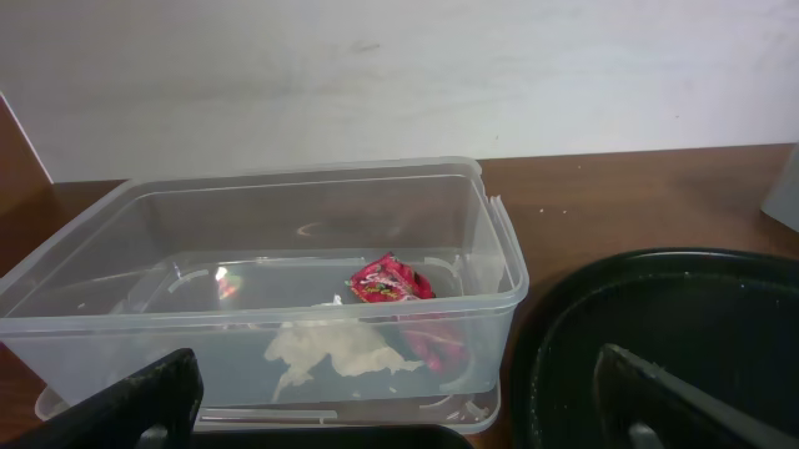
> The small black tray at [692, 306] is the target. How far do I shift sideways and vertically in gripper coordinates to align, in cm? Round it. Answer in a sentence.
The sideways and vertical offset from the gripper's axis to the small black tray at [692, 306] is 24 centimeters right and 14 centimeters down.
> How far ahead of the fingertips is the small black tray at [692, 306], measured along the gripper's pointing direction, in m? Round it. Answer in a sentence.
The remaining forward travel before the fingers are even with the small black tray at [692, 306] is 0.20 meters.
